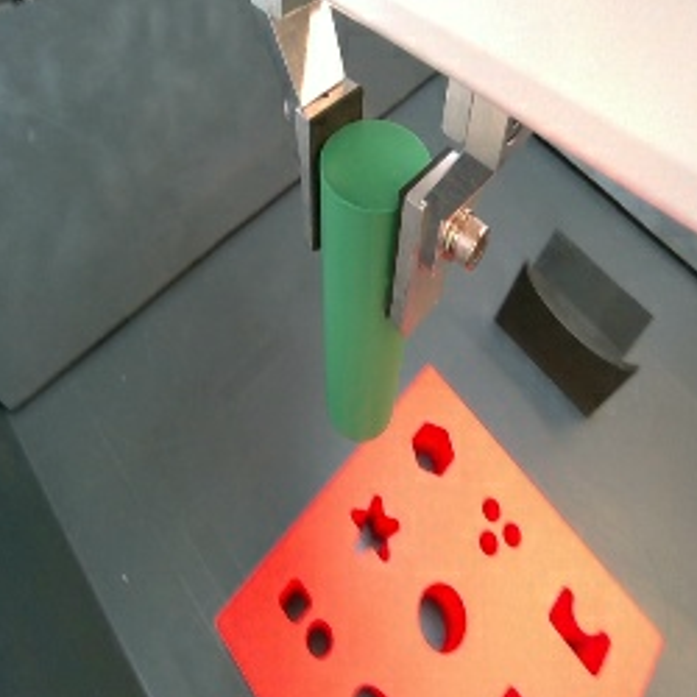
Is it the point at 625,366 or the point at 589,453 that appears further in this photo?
the point at 589,453

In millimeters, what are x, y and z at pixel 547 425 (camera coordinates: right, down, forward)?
(196, 57, 432)

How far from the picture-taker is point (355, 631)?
0.981 feet

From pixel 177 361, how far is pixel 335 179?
32.7cm

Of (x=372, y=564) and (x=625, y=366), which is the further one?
(x=625, y=366)

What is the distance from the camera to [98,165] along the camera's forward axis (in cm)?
39.3

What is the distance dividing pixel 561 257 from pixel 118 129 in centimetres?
46.6

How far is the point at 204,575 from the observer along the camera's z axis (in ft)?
1.139

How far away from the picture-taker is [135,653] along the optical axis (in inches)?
12.65

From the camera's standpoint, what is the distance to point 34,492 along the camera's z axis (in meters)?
0.346

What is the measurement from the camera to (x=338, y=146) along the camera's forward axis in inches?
5.67

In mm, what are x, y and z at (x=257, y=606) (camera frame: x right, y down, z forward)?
(-63, 134, 298)

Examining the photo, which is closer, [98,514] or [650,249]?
[98,514]

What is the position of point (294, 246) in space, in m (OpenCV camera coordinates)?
(-0.060, -0.085, 0.484)

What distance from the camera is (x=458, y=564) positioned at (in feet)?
1.060

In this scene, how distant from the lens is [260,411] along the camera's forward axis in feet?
1.331

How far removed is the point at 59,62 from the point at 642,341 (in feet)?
2.005

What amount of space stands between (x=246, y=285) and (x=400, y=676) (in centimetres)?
30.6

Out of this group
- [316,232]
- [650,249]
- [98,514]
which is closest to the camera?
[316,232]

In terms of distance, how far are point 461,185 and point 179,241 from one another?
1.257ft

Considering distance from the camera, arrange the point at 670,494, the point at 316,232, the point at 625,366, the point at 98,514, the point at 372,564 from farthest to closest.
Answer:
the point at 670,494 → the point at 625,366 → the point at 98,514 → the point at 372,564 → the point at 316,232

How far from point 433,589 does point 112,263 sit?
35.9 centimetres

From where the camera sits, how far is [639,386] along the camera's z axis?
0.461m
